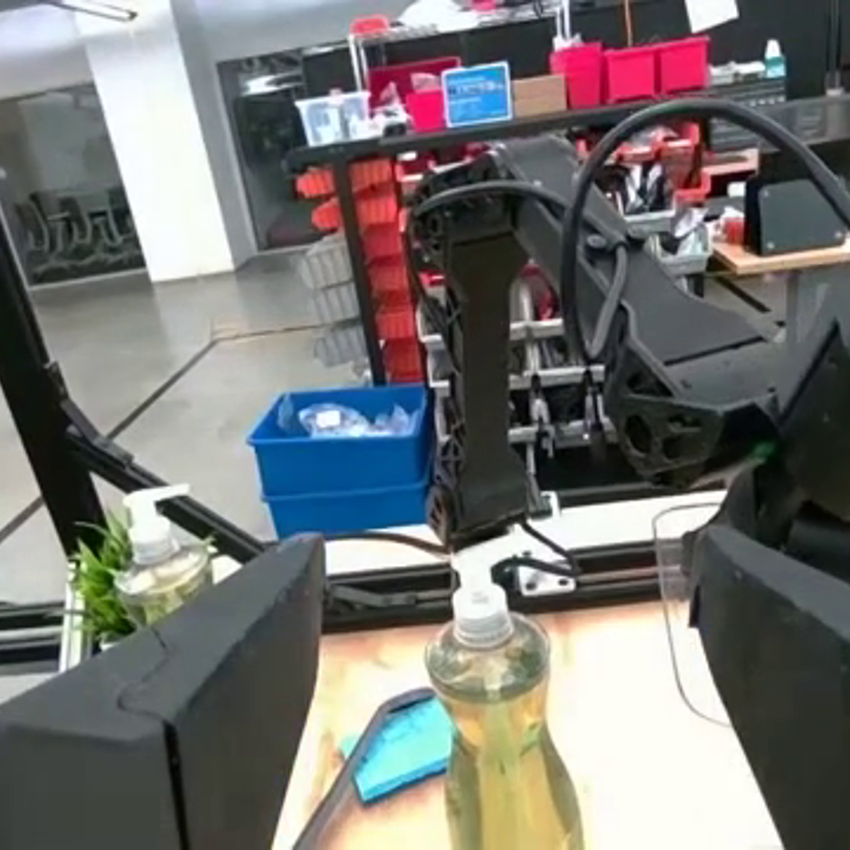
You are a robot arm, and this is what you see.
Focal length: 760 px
measured fingertip distance to the soap bottle at 511,794 = 31.1 cm
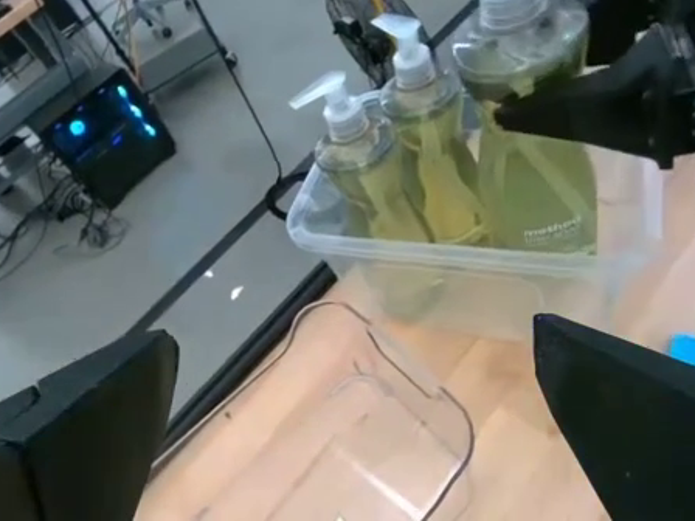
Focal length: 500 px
measured fingertip distance to the soap bottle at 421,101 = 29.2 cm
